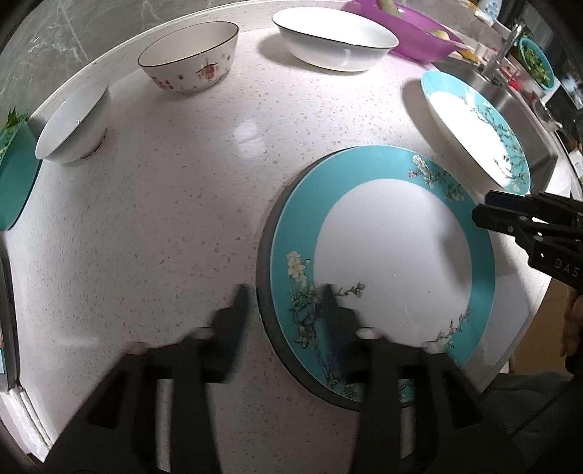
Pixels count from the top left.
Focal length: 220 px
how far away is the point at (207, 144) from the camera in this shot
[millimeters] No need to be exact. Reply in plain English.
The range from the camera to the point at (207, 144) is 163 millimeters.
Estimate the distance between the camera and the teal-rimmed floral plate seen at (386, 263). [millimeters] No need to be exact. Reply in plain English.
The range from the camera to the teal-rimmed floral plate seen at (386, 263) is 137 millimeters.
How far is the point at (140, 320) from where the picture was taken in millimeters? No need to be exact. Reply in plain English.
In camera coordinates, the point at (140, 320) has a depth of 121 millimeters.
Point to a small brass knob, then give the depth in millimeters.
I can't answer that: there isn't a small brass knob in the photo.
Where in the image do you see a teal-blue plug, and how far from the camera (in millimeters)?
This image doesn't seem to have a teal-blue plug in it.
